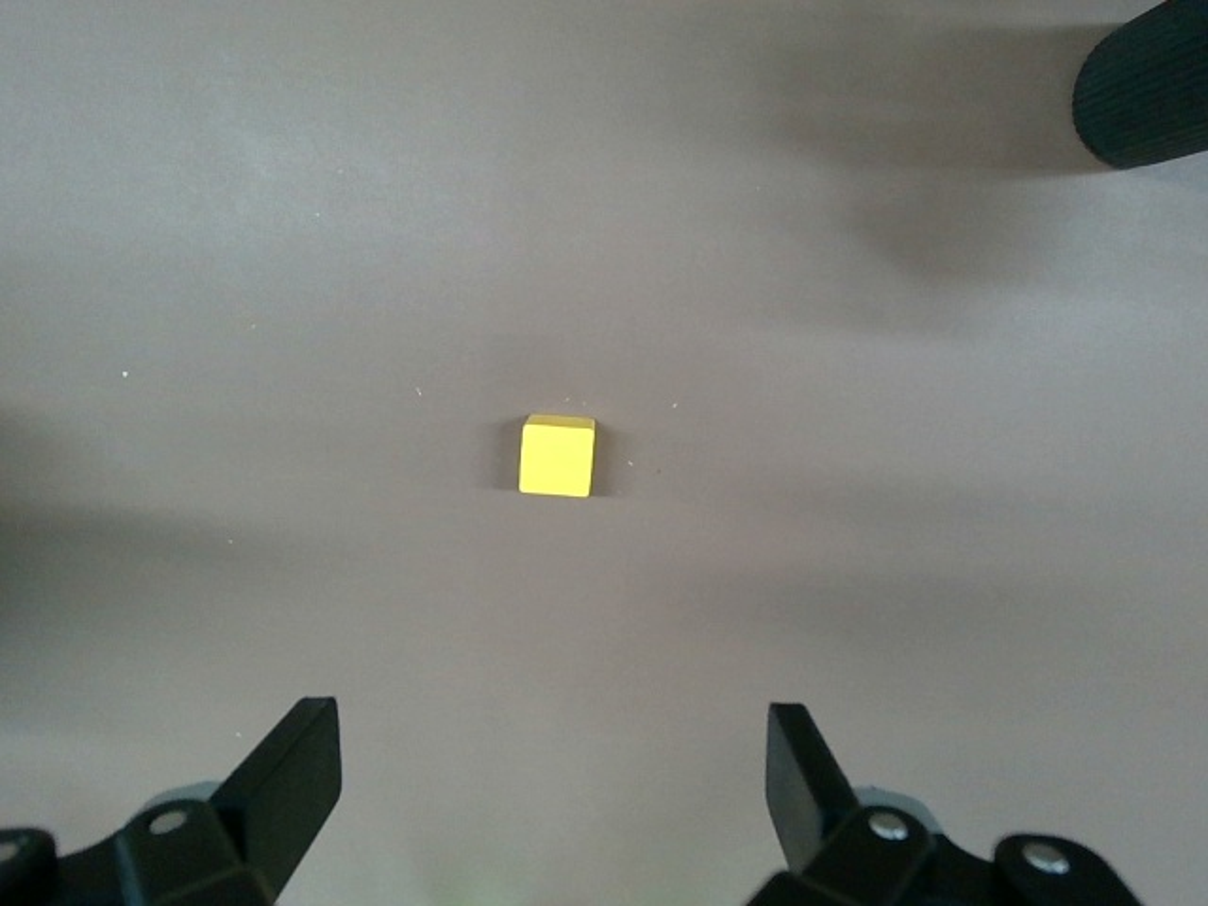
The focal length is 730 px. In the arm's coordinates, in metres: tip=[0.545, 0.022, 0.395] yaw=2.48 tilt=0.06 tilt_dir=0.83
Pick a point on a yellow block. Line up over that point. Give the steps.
Yellow block: at (559, 442)
Going straight down, the gripper lands at: (590, 452)
Gap right in the image ≈ -0.022 m
Gap up in the image ≈ 0.007 m
Image right, in the arm's axes = (cos(yaw), sin(yaw)) = (cos(2.48), sin(2.48)) = (-0.789, 0.614)
Image up, in the arm's axes = (-sin(yaw), cos(yaw)) = (-0.614, -0.789)
Move = gap right × image right + gap up × image up = -0.022 × (-0.789, 0.614) + 0.007 × (-0.614, -0.789) = (0.013, -0.019) m
New position = tip + move = (0.545, 0.022) + (0.013, -0.019) = (0.558, 0.003) m
Length of the move = √(0.013² + (-0.019)²) = 0.023 m
Lined up before the move (within 0.02 m)? 0.023 ≥ 0.02, so no
